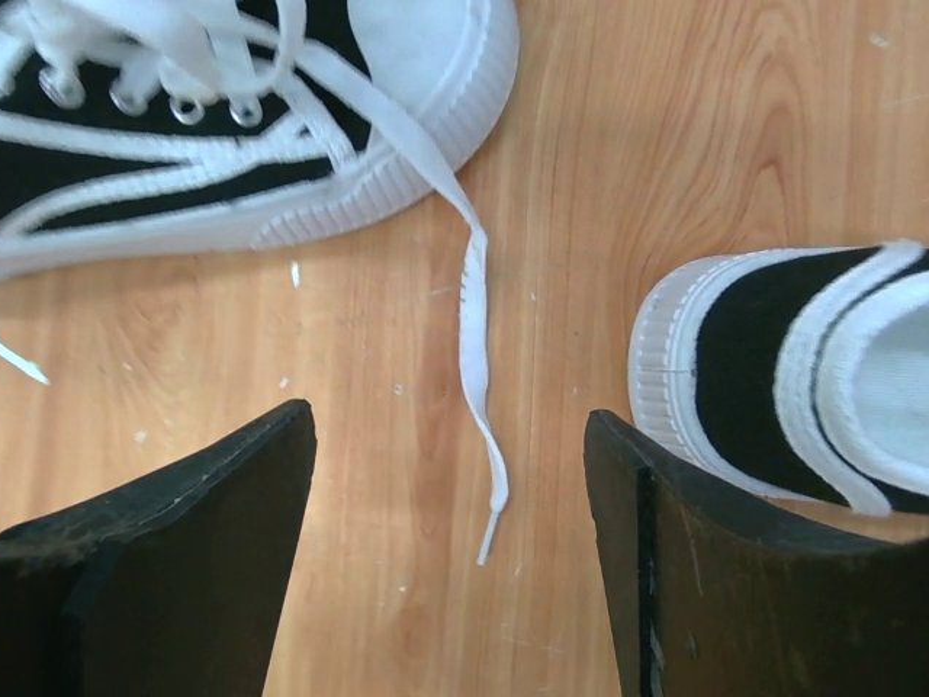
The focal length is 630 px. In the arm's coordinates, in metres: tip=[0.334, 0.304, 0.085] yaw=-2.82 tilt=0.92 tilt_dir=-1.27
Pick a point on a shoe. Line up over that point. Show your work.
Shoe: at (915, 347)
Going straight down, the gripper lands at: (452, 405)
Error right in the picture ~ 0.118 m
Error up in the picture ~ 0.016 m
Picture right, in the arm's axes = (cos(yaw), sin(yaw)) = (cos(-2.82), sin(-2.82)) = (-0.949, -0.316)
Picture up, in the arm's axes = (-sin(yaw), cos(yaw)) = (0.316, -0.949)
Move = error right * picture right + error up * picture up = 0.118 * (-0.949, -0.316) + 0.016 * (0.316, -0.949) = (-0.107, -0.052) m
Target = tip + move = (0.334, 0.304) + (-0.107, -0.052) = (0.227, 0.252) m
Length of the move = sqrt((-0.107)**2 + (-0.052)**2) = 0.119 m
Lined up before the move (within 0.02 m)? 0.119 >= 0.02, so no
